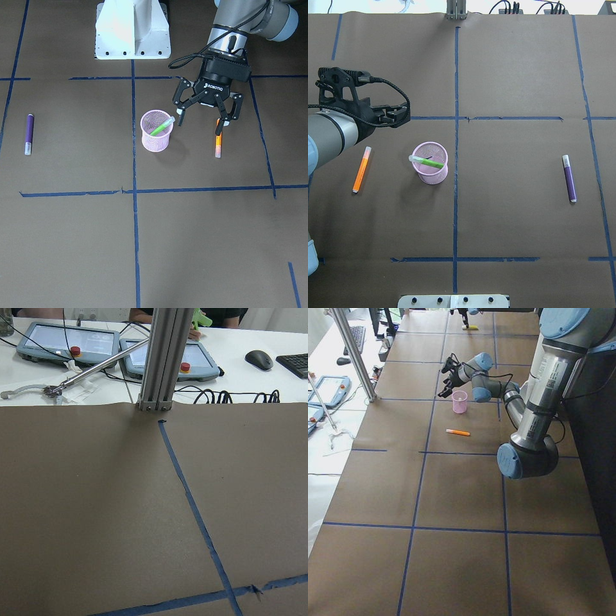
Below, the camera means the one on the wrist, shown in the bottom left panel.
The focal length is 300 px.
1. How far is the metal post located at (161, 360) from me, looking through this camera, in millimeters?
536 millimeters.
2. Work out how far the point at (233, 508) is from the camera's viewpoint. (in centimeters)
47.7 centimeters.
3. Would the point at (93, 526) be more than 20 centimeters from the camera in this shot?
Yep.
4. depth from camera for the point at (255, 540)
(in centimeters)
44.1 centimeters.
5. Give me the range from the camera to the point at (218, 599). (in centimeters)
37.1 centimeters.
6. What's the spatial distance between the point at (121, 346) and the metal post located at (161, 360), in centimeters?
48.9 centimeters.
